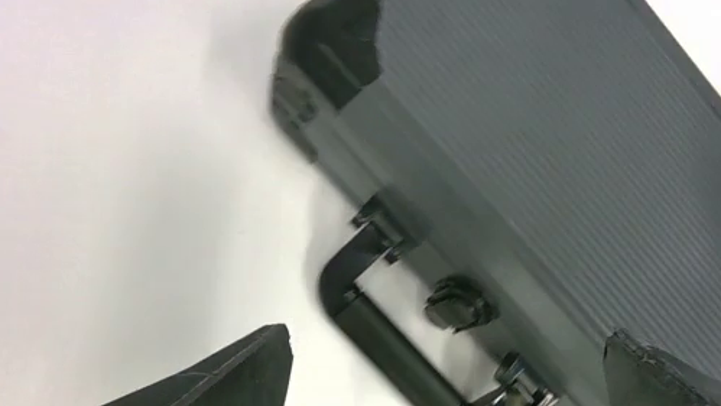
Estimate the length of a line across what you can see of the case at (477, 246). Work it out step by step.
Physical size: about 26.9 cm
Opposite edges: (355, 343), (699, 72)
Apparent size = sqrt((699 - 355)^2 + (343 - 72)^2) = 438 px
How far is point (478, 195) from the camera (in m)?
0.28
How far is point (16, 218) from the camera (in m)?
0.28
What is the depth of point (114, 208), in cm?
30.3
